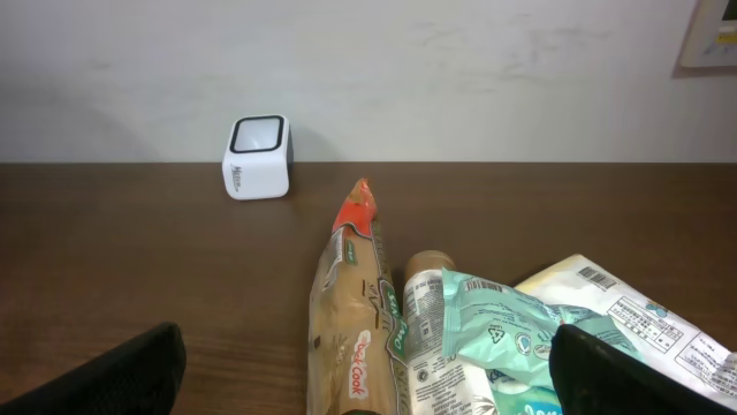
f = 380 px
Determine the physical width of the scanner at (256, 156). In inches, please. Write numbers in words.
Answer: four inches
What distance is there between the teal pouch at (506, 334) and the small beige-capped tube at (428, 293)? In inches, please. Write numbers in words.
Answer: three inches
